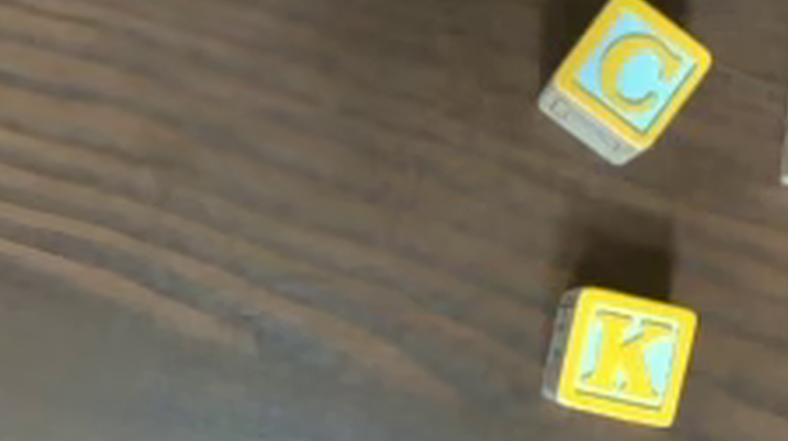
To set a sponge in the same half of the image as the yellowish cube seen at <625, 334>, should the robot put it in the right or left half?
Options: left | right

right

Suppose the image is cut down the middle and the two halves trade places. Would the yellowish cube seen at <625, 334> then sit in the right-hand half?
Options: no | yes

no

